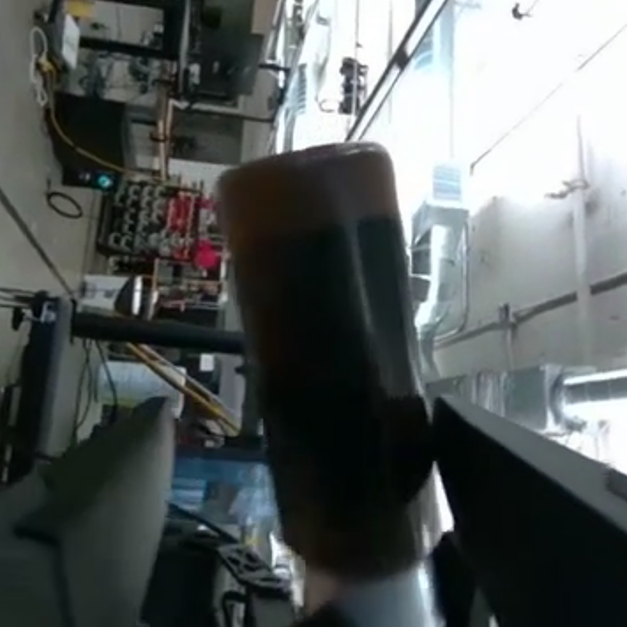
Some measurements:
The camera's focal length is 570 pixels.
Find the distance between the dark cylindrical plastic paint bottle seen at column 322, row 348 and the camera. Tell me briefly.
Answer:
Around 0.094 m.
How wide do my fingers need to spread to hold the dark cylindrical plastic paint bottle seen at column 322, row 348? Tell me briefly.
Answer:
It measures about 0.027 m.
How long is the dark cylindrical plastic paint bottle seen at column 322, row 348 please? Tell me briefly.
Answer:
I make the dark cylindrical plastic paint bottle seen at column 322, row 348 about 0.072 m.
